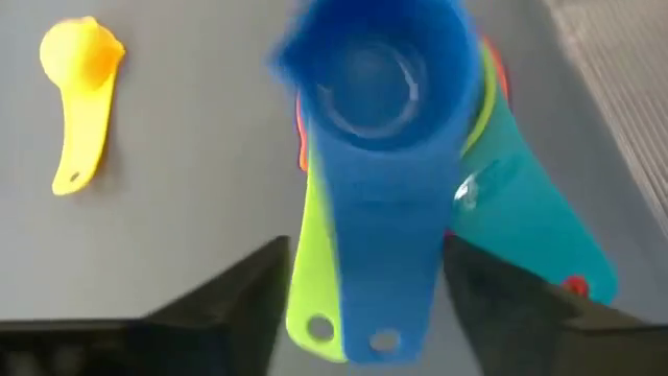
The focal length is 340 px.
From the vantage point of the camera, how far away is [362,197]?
0.104m

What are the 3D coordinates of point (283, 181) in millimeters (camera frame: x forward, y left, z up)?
(194, 31, 6)

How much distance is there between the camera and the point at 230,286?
7.0 centimetres

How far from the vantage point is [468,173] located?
0.108 metres

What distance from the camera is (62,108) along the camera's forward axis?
0.804 feet

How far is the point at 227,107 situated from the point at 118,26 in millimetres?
120

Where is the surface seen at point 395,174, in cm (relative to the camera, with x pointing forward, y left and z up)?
(10.3, -1.8, 0.5)

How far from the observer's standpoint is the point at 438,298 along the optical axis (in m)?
0.164

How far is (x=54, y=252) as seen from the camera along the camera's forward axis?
0.735ft

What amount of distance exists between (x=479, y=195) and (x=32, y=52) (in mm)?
341

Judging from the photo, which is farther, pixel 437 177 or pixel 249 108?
pixel 249 108

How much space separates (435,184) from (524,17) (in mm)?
135

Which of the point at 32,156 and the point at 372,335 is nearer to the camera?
the point at 372,335

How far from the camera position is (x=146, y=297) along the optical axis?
202 mm

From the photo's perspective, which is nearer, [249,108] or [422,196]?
[422,196]

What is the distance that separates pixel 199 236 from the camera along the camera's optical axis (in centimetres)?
20.1

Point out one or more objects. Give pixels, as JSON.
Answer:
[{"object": "blue cup", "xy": [370, 73]}]

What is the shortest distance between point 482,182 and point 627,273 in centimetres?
9.9
